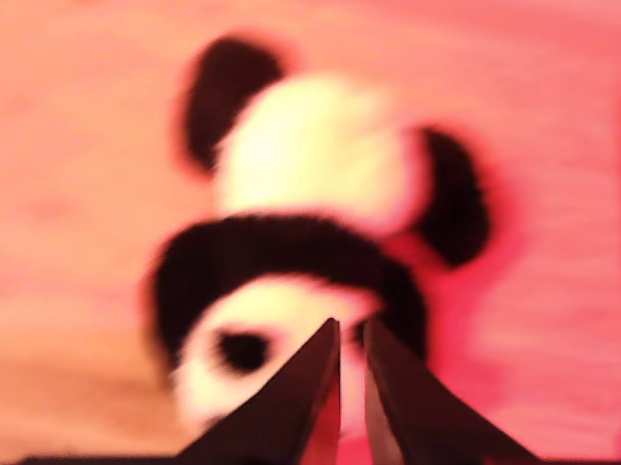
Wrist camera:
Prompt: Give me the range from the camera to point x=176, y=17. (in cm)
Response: 33.9cm from the camera.

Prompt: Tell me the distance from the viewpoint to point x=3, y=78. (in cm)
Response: Looks like 31.3cm.

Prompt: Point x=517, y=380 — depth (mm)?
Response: The depth is 264mm.

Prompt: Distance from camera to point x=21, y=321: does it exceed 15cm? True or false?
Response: true

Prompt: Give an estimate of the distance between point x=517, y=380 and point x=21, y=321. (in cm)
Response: roughly 21.3cm

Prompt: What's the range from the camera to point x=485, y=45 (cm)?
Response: Maybe 34.8cm.

